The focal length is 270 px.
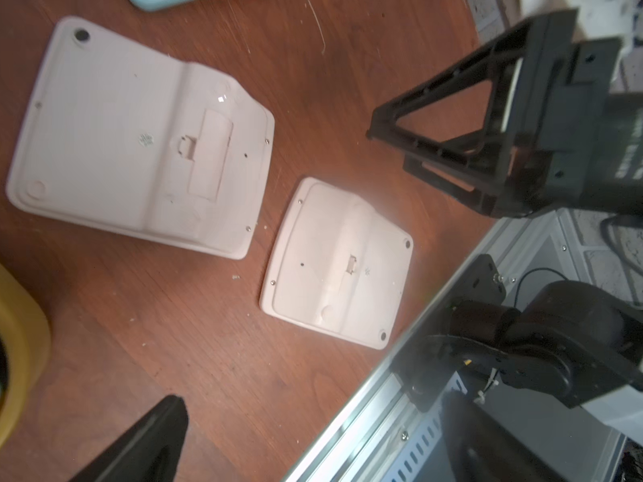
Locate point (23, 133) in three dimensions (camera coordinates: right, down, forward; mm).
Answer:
(-172, -59, 154)

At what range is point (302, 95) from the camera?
249 millimetres

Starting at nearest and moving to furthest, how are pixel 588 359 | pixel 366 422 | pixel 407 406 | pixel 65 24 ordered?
pixel 65 24 < pixel 588 359 < pixel 366 422 < pixel 407 406

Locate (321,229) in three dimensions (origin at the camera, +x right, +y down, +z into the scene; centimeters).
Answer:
(0.0, -0.8, 23.5)

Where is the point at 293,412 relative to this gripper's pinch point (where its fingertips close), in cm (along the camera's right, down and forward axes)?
(-2.4, 9.2, 14.6)

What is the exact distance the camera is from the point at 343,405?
263 millimetres

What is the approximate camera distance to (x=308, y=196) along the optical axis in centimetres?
23.4

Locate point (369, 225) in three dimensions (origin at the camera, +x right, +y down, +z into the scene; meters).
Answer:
(0.044, -0.013, 0.252)

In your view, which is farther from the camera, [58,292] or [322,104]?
[322,104]

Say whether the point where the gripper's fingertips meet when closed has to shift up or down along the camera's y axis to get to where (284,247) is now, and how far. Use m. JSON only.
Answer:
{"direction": "up", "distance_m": 0.048}

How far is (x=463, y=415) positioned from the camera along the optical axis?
0.264 feet

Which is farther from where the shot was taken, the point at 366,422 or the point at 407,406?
the point at 407,406

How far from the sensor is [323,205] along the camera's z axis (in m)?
0.237

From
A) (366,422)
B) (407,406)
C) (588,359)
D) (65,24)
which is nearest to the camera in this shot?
(65,24)

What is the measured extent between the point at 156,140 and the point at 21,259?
10.4 centimetres

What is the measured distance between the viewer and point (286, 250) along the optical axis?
227 mm

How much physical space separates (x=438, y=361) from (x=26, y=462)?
34.6 centimetres

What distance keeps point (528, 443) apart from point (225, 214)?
1.702 ft

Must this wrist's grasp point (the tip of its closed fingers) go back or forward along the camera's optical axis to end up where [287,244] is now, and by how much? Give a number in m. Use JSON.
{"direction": "forward", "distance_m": 0.134}

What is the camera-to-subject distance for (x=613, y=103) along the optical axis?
5.38 inches

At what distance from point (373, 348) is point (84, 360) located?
23.7cm

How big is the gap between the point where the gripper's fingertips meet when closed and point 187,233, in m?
0.136

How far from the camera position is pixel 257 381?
8.87 inches

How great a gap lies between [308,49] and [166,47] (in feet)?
0.390

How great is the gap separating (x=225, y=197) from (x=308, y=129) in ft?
0.336

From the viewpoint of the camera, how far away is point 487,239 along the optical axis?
14.59 inches

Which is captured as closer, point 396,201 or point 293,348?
point 293,348
